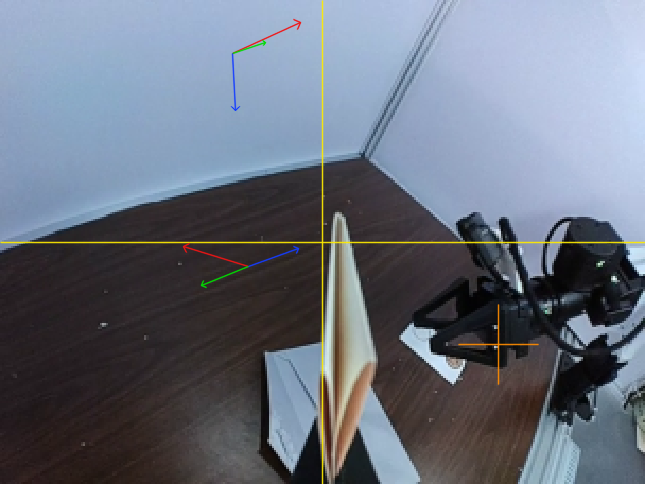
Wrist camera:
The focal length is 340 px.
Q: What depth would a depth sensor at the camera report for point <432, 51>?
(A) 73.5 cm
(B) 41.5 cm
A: A
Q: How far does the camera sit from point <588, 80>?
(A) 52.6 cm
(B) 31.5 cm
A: A
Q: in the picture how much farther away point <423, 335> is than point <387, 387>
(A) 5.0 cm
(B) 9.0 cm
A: B
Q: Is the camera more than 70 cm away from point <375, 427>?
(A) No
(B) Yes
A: A
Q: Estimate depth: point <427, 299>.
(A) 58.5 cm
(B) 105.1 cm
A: A
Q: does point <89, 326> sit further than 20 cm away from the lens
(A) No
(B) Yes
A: B
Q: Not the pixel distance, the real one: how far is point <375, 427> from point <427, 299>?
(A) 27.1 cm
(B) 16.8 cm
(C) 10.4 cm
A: A
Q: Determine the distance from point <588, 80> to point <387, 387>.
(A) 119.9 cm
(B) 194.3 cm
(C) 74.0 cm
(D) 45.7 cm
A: C
